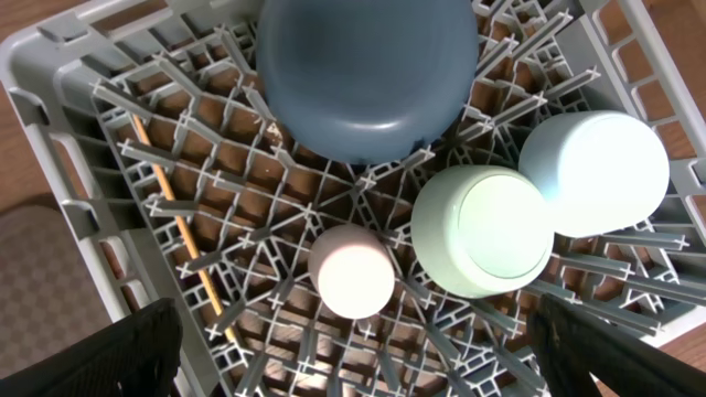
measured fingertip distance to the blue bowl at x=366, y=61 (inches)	9.2
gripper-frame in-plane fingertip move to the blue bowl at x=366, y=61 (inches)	right 0.5, then up 2.0
